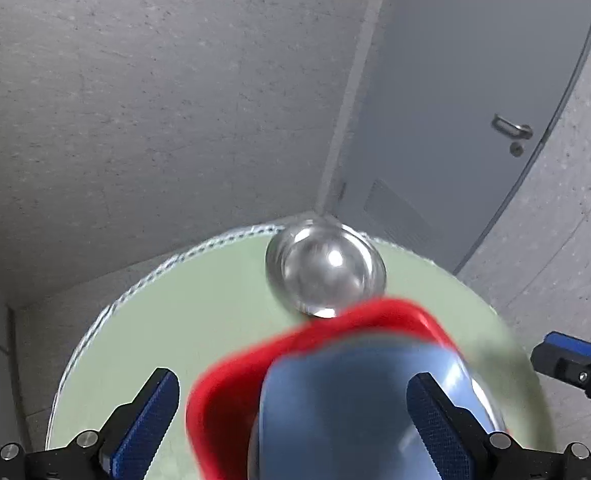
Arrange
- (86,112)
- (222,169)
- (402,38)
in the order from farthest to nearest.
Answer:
1. (222,169)
2. (402,38)
3. (86,112)

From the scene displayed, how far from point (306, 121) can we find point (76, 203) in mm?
903

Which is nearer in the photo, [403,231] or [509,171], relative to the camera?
[509,171]

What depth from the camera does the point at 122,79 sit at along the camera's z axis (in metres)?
0.71

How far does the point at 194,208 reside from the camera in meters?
1.22

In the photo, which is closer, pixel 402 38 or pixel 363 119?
pixel 402 38

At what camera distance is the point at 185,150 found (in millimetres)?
1012

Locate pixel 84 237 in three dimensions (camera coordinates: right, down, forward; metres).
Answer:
(-0.783, -0.034, 0.989)

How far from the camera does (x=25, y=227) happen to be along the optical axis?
0.79 meters

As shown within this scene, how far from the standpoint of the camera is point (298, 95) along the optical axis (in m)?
1.09

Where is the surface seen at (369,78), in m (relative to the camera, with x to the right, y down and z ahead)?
(0.280, -0.631, 1.086)

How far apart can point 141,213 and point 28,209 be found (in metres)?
0.44

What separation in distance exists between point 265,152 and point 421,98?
0.62 metres

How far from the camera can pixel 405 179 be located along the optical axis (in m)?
1.11

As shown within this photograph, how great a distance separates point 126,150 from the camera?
0.88 meters

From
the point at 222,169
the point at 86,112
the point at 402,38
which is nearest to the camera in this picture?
the point at 86,112

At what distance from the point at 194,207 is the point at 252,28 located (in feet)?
2.37

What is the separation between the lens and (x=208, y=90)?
898 millimetres

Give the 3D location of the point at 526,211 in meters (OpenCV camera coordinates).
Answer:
(0.656, -0.104, 0.725)

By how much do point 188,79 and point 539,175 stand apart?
40.62 inches

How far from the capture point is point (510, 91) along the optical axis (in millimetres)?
653

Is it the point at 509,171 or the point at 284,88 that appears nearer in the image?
the point at 509,171

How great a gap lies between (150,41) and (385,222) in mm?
1076
